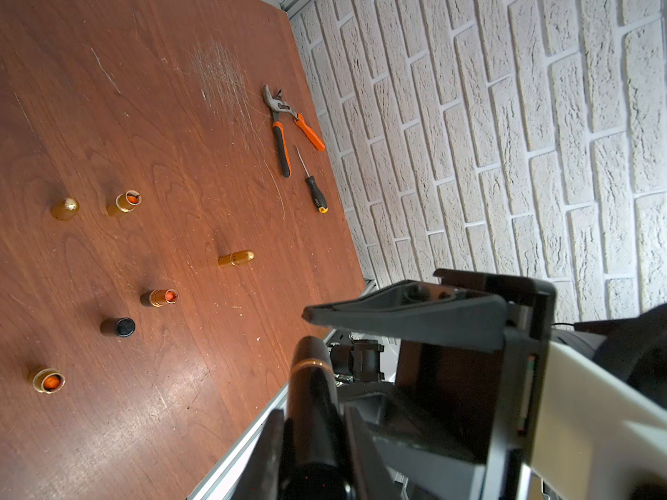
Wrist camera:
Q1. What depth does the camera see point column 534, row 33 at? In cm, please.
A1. Around 54 cm.

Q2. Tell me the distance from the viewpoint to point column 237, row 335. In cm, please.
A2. Around 45 cm.

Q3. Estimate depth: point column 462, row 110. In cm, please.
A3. Around 63 cm.

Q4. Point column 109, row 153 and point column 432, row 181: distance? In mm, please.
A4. Around 638 mm.

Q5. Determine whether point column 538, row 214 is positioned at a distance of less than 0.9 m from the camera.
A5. Yes.

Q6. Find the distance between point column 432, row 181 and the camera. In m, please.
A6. Around 0.70 m.

